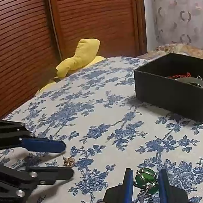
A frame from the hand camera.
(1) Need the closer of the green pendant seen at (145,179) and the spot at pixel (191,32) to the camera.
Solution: The green pendant seen at (145,179)
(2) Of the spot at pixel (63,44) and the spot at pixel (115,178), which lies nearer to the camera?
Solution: The spot at pixel (115,178)
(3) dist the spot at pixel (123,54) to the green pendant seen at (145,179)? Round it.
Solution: Roughly 1.30m
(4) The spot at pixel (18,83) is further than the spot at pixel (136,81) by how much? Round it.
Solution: Roughly 0.56m
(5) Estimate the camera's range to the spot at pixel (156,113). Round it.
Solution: Roughly 0.26m
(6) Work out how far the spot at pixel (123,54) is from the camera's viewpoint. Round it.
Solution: Roughly 1.32m
